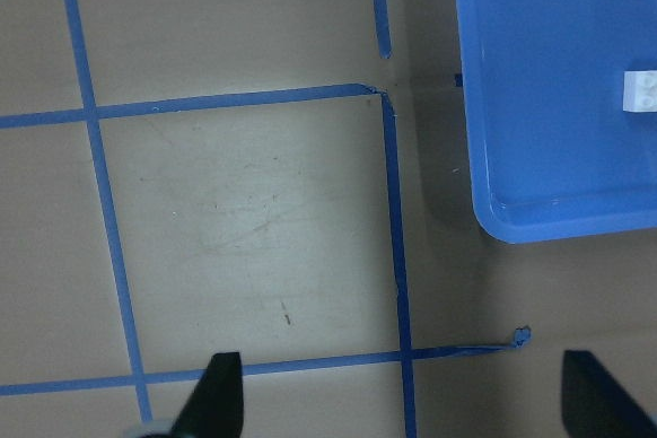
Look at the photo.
I'm trying to aim at the blocks at (655,90) — tell me the sideways and up/down shift. I need it in centimeters. Reply in plain English.
Answer:
21.3 centimeters to the right and 9.0 centimeters up to line up with the blocks at (655,90).
hmm, the tray at (564,64)... left of my hand or right? Reply in plain English.
Answer:
Going by the photo, right.
Say the depth of the blocks at (655,90). I need it in centimeters. Reply in plain English.
Answer:
About 40.8 centimeters.
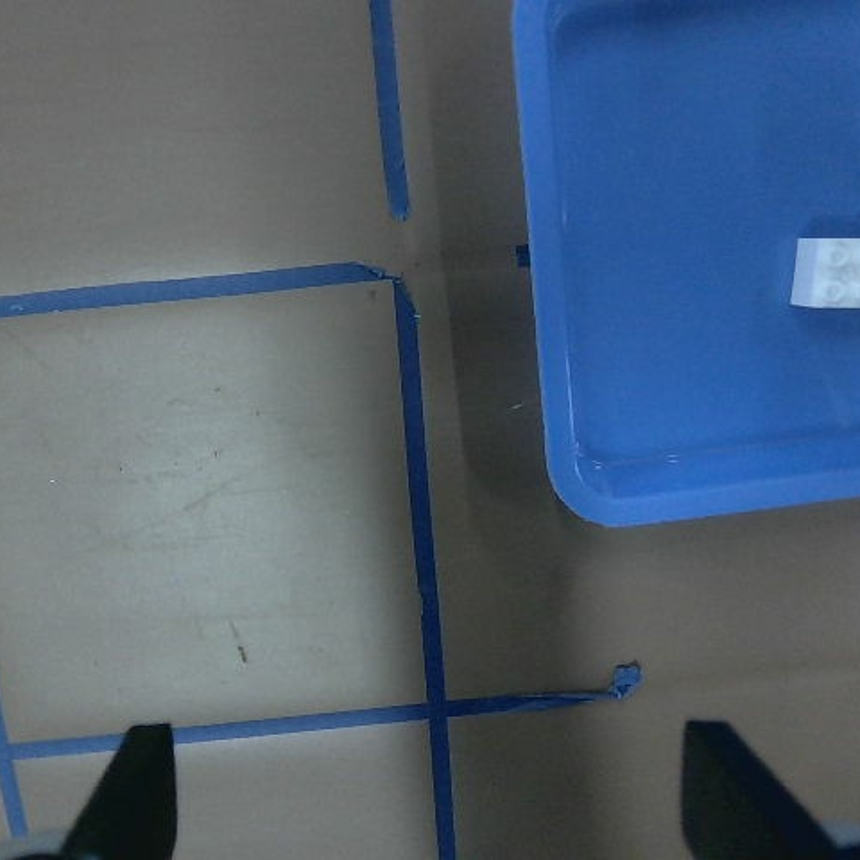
I'm trying to aim at the blocks at (859,273) — tell me the sideways and up/down shift. I need it in centimeters. Reply in plain English.
Answer:
21.5 centimeters to the right and 10.6 centimeters up to line up with the blocks at (859,273).
Say the depth of the blocks at (859,273). I need it in centimeters. Reply in plain English.
Answer:
About 38.8 centimeters.
